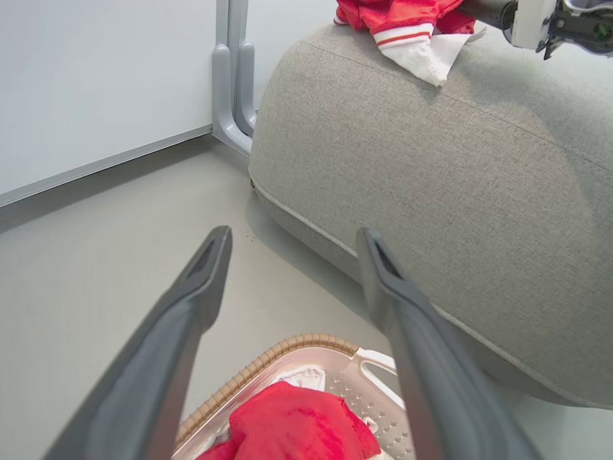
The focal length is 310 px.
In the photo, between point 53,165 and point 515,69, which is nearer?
point 515,69

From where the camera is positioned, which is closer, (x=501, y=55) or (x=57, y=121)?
(x=501, y=55)

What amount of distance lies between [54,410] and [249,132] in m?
0.651

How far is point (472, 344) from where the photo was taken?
1.297 ft

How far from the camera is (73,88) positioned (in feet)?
1.491

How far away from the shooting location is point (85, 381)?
355 millimetres

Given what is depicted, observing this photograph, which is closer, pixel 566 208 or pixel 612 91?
pixel 566 208

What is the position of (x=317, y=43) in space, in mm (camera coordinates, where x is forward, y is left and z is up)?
(405, -14, 241)

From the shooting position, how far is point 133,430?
51mm

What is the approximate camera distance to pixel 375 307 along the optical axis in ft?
0.319

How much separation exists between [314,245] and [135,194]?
1.294 feet

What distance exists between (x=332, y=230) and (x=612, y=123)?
0.318 m

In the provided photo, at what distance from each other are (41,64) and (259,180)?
1.158 feet

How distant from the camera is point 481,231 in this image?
0.334m

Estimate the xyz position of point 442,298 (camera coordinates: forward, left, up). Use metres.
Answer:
(0.393, -0.171, -0.086)

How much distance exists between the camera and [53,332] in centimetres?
38.6

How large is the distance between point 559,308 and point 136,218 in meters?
0.644

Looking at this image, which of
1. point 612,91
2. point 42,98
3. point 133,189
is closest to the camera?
point 612,91

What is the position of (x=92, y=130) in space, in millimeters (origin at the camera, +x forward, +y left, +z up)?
(513, 372, 176)

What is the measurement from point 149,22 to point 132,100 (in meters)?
0.131

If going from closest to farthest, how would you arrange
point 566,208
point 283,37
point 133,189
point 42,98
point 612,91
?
1. point 566,208
2. point 612,91
3. point 42,98
4. point 133,189
5. point 283,37

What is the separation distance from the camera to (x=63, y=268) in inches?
18.06

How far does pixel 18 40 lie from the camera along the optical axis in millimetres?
371
